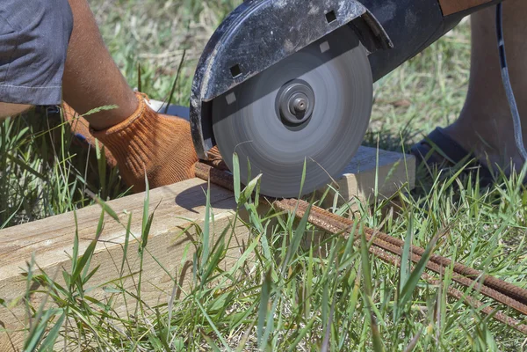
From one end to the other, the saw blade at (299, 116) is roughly 0.7 feet.
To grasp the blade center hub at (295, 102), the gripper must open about 0.2 feet.
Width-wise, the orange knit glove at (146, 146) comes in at 0.4 feet.
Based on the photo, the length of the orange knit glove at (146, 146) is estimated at 0.8 feet.
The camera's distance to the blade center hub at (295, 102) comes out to 4.3 feet.
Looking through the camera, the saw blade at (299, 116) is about 4.4 feet away.
